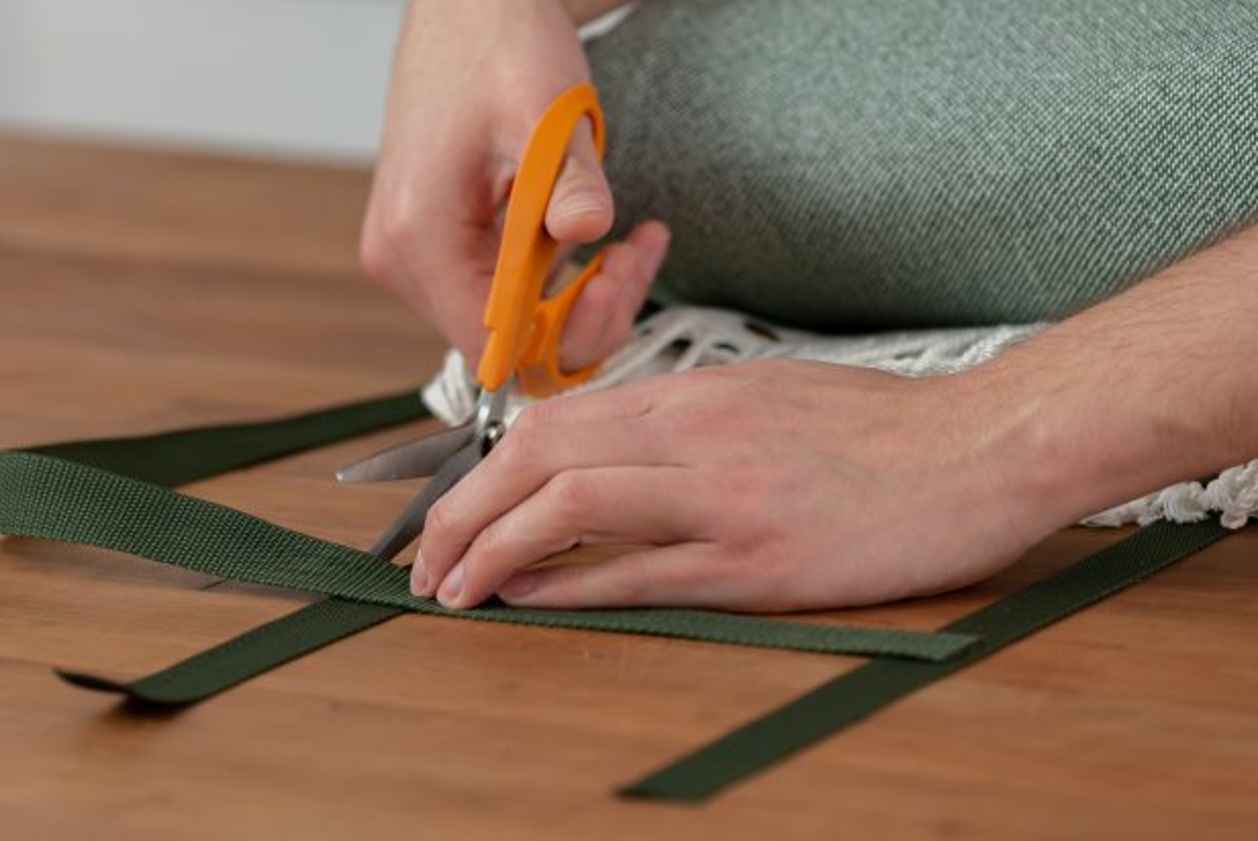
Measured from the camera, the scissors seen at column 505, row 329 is 104.7 cm away.
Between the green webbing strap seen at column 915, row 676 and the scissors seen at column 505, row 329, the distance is 20.6 cm.
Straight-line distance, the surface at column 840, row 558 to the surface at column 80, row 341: 50.3 cm.
